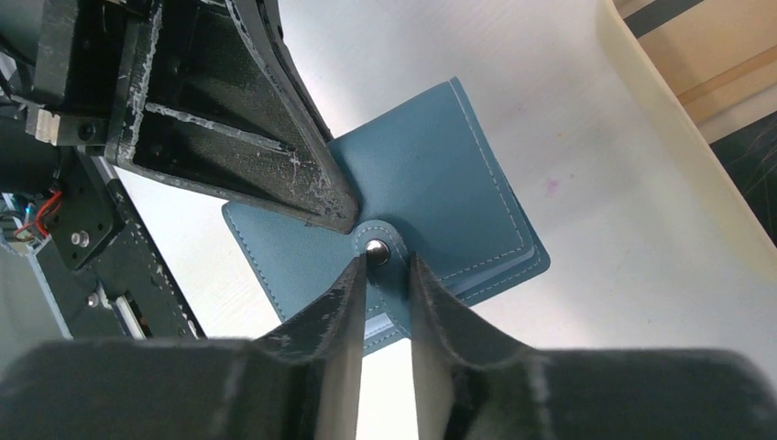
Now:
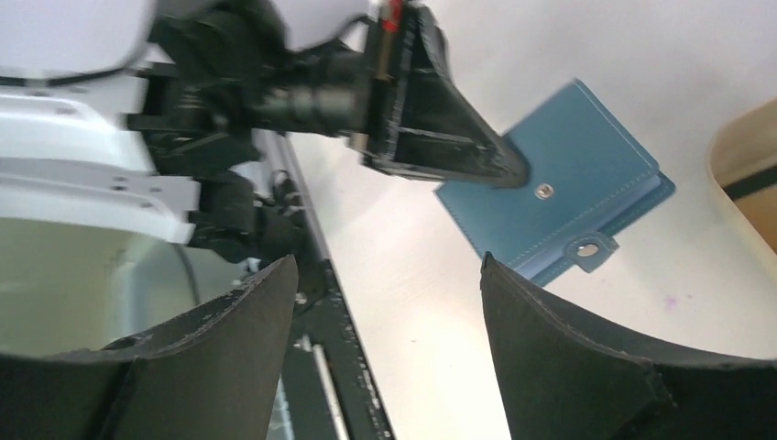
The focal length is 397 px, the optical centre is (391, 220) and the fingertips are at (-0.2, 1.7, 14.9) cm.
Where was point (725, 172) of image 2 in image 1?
[622, 1]
